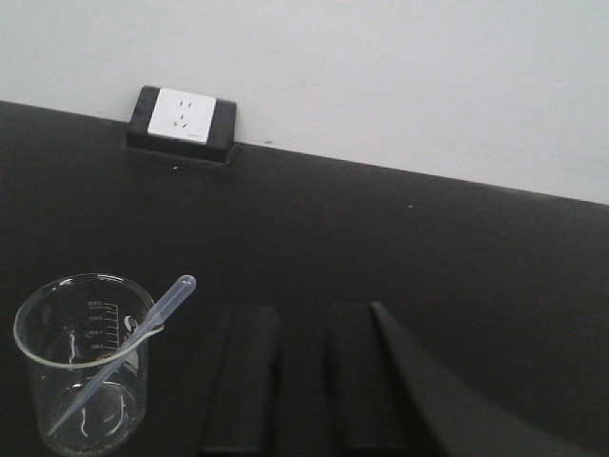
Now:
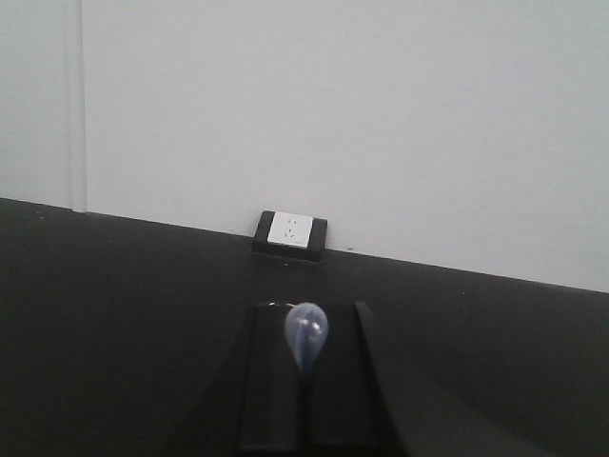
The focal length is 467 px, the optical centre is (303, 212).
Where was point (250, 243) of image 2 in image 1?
[124, 133]
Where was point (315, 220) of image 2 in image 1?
[219, 102]
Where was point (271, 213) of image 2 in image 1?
[155, 91]
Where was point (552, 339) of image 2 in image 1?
[518, 273]
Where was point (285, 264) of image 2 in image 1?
[175, 166]
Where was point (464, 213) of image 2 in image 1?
[419, 98]
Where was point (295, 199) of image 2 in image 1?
[189, 70]
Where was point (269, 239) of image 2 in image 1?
[151, 130]
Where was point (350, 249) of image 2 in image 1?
[268, 143]
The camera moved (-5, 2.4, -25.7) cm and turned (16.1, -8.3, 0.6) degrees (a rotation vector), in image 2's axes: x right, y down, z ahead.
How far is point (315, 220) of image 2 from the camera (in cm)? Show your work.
Match in image 1: (219, 102)
Lens distortion: small
Corrected for the turn = (219, 102) rotated by (-16.1, 8.3, -0.6) degrees = (289, 237)
Parallax in x = 289 - 315 = -26 px
Pixels from centre = 289 - 303 = -14 px
Depth = (focal length * move right - pixels from centre * move ahead) / parallax = (467 * (-5) - (-14) * (-25.7)) / (-26) = (-2335 - 359.8) / (-26) = -2694.8 / (-26) = 103.6 cm
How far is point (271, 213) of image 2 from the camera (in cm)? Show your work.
Match in image 1: (155, 91)
Lens distortion: small
Corrected for the turn = (155, 91) rotated by (-16.1, 8.3, -0.6) degrees = (230, 228)
Parallax in x = 230 - 271 = -41 px
Pixels from centre = 230 - 303 = -73 px
Depth = (focal length * move right - pixels from centre * move ahead) / parallax = (467 * (-5) - (-73) * (-25.7)) / (-41) = (-2335 - 1876.1) / (-41) = -4211.1 / (-41) = 102.7 cm
